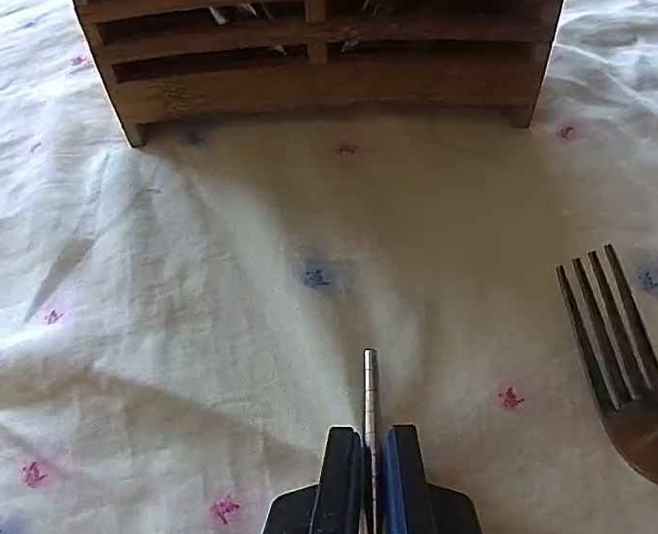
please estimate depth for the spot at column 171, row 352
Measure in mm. 147
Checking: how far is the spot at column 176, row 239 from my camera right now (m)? 0.168
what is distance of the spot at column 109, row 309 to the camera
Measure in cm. 15.5
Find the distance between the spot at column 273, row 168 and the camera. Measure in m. 0.182
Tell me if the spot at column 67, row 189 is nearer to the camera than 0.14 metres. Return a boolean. false
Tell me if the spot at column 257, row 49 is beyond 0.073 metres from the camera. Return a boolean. true
